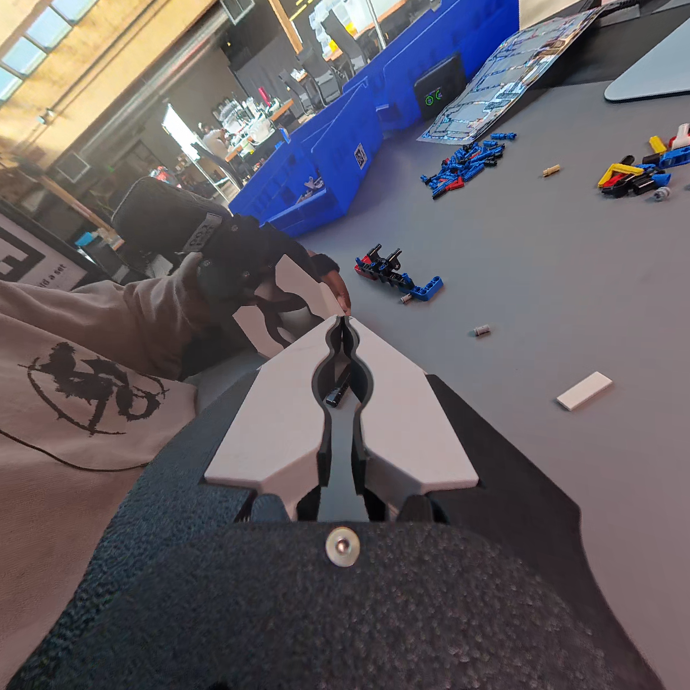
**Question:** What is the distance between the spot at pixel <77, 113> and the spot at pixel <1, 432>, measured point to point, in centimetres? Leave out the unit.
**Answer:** 749.4

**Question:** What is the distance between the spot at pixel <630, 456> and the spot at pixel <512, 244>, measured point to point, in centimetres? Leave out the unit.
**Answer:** 17.1

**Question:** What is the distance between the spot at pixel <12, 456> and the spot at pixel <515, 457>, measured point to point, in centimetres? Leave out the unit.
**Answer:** 29.0

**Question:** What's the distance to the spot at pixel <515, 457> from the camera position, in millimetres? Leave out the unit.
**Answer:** 69

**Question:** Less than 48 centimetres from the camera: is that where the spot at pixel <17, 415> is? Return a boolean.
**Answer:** true

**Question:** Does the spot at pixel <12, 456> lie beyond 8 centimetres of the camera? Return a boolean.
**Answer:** true

